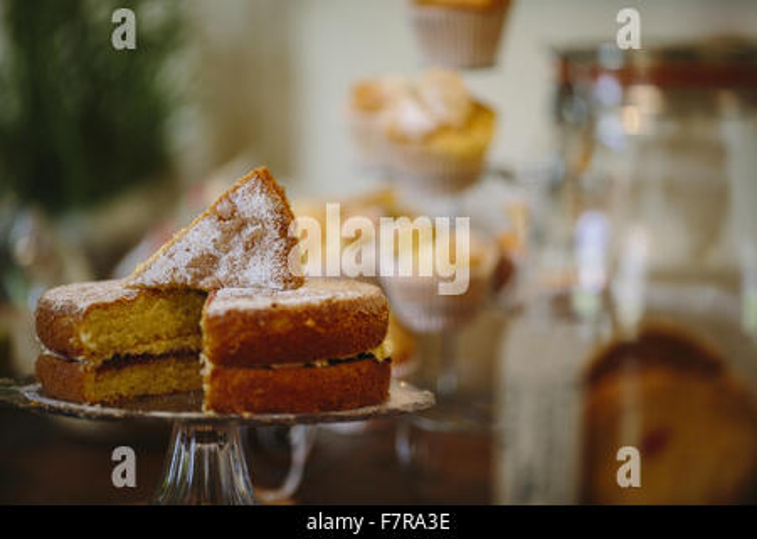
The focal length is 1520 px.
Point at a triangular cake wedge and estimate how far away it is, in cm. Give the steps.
Location: (229, 243)
Opposite edges: (130, 285), (291, 214)
Size in the image = √((291 − 130)² + (285 − 214)²) = 176 px
True size ≈ 9.8 cm
Distance = focal length × true size ÷ size in the image = 1520 × 9.8 ÷ 176 = 84.6 cm
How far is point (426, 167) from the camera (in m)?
1.249
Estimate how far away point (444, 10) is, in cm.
114.6
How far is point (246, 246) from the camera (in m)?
0.843
